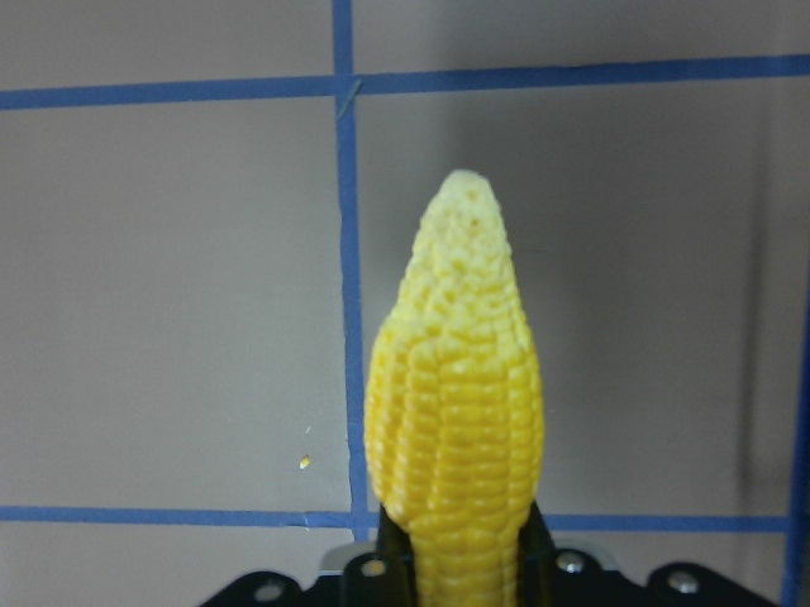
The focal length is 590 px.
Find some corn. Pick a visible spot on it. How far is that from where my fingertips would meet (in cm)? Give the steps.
Where the fingertips would meet: pixel (453, 516), depth ≈ 16.0 cm
Corn: pixel (453, 401), depth ≈ 11.3 cm
Ahead = object depth - fingertip depth = 11.3 - 16.0 = -4.7 cm
Right of the fingertips ≈ -0.4 cm
Down from the fingertips ≈ -3.9 cm
Total distance = sqrt(ahead^2 + right^2 + down^2) = sqrt((-4.7)^2 + (-0.4)^2 + (-3.9)^2) = 6.1 cm
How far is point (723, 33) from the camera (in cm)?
28.3
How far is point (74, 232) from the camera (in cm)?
32.3
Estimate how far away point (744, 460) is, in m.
0.319
